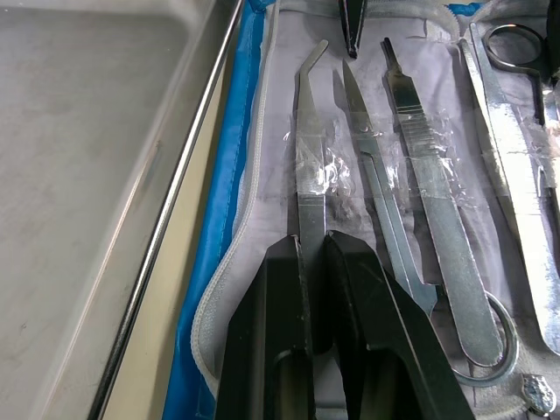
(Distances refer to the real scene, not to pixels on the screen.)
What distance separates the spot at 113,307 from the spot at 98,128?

76 mm

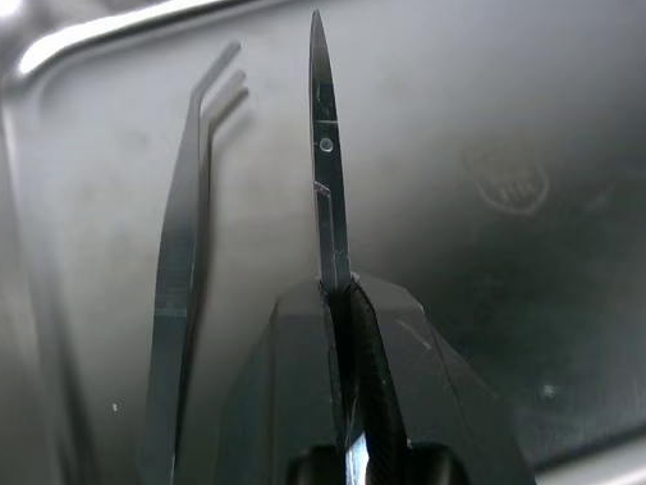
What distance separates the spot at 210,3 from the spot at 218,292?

92 mm

